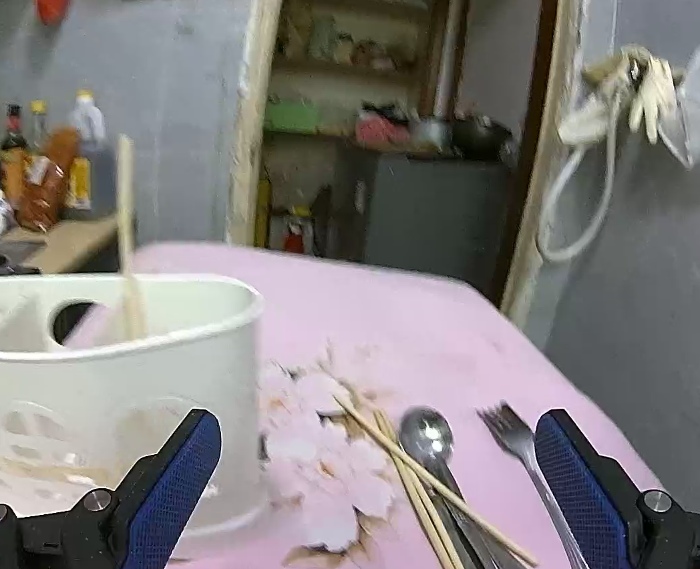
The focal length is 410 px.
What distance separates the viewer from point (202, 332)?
128mm

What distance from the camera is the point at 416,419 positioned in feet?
0.88

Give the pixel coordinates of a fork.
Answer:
(532, 472)

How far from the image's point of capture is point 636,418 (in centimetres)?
69.7

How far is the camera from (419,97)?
1934mm

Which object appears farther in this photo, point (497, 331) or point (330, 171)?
point (330, 171)

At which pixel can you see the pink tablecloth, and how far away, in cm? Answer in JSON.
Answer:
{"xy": [372, 318], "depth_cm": 42.9}

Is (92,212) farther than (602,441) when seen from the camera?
Yes

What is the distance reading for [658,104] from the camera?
568 millimetres

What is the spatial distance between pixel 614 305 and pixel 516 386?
0.66 meters

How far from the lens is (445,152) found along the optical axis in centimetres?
128.9

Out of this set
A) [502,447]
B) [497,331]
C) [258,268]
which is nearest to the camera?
[502,447]

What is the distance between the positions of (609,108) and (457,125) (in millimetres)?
672

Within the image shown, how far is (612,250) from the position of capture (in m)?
0.82

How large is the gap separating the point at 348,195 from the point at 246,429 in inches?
52.79

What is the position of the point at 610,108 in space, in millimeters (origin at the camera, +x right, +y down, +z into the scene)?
(550, -387, 691)

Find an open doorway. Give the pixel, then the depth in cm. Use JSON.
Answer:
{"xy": [405, 85], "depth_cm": 198.6}

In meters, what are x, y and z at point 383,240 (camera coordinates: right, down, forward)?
(0.102, -0.138, 1.271)

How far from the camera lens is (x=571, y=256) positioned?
0.96 metres

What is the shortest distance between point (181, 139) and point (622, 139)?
974mm

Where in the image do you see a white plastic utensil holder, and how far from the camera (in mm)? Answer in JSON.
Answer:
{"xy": [105, 385], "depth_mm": 114}
